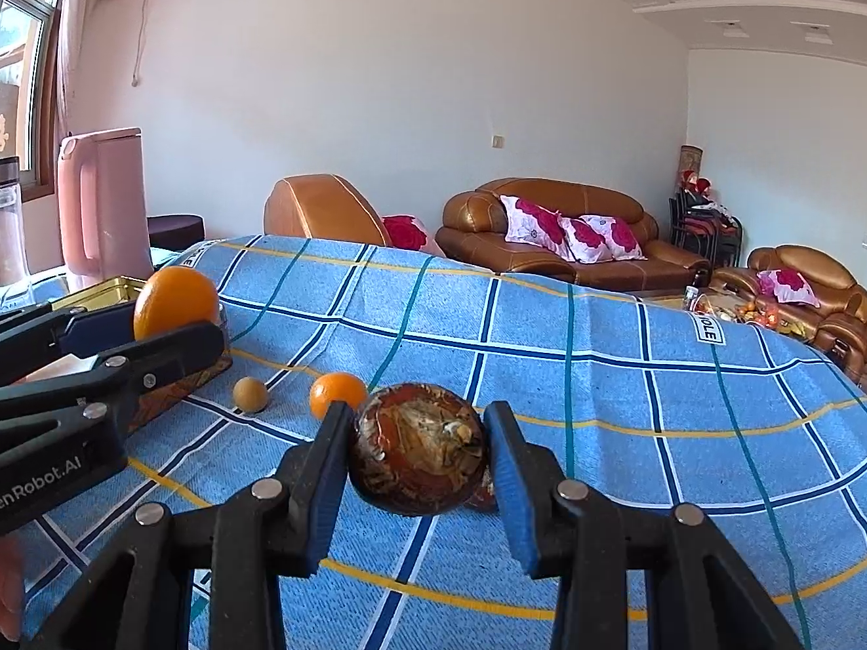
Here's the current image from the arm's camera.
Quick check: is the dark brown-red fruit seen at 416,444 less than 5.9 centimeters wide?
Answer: yes
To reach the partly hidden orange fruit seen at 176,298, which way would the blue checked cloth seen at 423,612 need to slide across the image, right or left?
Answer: left
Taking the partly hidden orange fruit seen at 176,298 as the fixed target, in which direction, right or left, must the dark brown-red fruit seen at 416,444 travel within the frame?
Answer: left
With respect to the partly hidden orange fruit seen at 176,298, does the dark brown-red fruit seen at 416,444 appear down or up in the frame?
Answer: down
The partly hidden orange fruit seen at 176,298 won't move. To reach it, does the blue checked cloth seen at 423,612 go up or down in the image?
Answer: up
